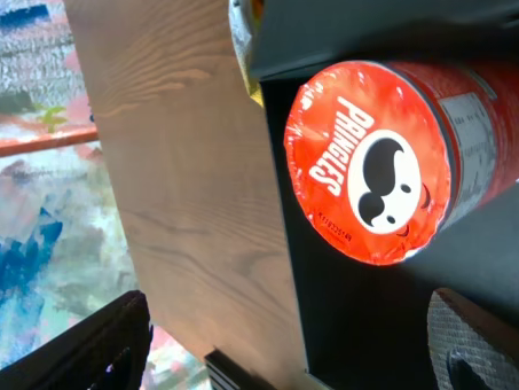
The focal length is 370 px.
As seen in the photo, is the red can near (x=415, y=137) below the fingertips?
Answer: No.
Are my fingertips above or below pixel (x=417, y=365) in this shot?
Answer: Above.
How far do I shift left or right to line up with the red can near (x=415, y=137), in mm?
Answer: Right 39mm.
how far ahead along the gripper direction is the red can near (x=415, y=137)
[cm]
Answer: 3.5cm.
